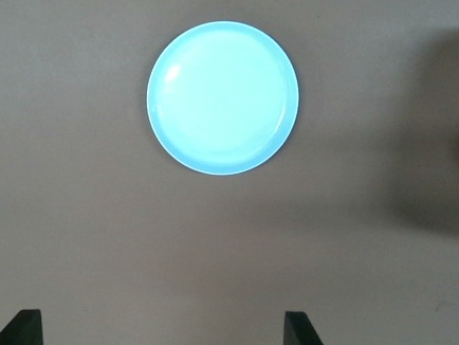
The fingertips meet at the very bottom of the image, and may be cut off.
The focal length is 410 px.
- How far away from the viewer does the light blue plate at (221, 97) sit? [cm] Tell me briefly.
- 51.3 cm, roughly.
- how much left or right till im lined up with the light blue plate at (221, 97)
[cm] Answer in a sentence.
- That's 5.1 cm right.
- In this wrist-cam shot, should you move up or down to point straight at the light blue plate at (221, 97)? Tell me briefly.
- Up, in the camera frame.
